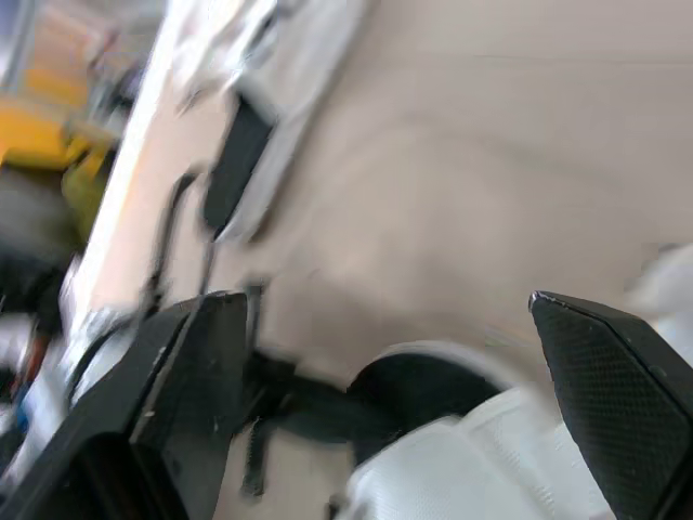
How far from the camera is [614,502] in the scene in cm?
7.2

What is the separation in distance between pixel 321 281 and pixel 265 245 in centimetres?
7.8

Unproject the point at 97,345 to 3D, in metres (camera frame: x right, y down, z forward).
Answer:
(-0.129, 0.042, 0.216)

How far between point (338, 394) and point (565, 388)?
0.131 m

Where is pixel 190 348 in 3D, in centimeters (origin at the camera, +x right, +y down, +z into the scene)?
(-2.5, 1.4, 6.8)

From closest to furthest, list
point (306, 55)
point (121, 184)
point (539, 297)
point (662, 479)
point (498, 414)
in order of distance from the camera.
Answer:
point (662, 479) < point (539, 297) < point (498, 414) < point (306, 55) < point (121, 184)

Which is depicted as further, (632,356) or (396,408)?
(396,408)

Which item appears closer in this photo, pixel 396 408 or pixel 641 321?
pixel 641 321

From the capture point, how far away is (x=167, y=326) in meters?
0.072

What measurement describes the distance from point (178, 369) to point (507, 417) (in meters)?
0.123

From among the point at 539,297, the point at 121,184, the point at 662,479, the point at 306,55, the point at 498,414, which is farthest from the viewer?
the point at 121,184

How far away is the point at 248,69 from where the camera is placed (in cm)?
29.1

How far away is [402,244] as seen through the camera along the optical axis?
0.242m

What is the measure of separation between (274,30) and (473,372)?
25.2 cm

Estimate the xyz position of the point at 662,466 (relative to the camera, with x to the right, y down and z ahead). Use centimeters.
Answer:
(4.6, 3.0, 6.1)

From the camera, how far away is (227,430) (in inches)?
3.25

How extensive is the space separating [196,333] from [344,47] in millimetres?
301

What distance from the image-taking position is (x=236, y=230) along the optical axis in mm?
337

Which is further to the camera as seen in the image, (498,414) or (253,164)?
(253,164)

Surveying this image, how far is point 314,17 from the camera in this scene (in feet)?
0.959

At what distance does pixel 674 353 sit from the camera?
67mm

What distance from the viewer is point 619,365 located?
0.227 ft

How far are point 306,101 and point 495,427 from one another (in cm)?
25.9
